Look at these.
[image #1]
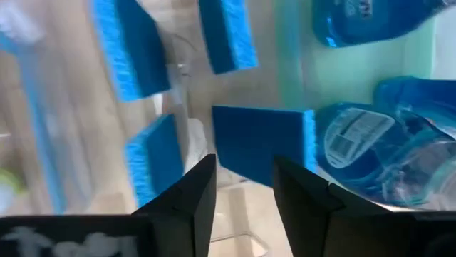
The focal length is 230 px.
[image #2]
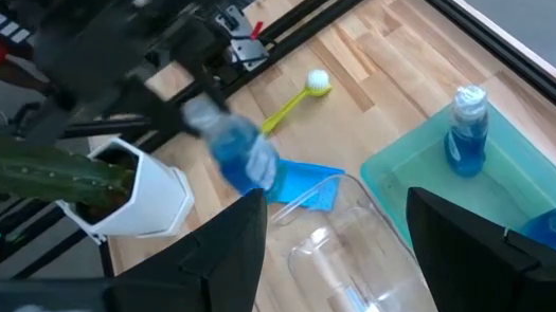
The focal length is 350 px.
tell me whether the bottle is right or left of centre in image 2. Right.
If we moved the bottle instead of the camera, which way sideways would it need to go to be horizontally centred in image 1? Left.
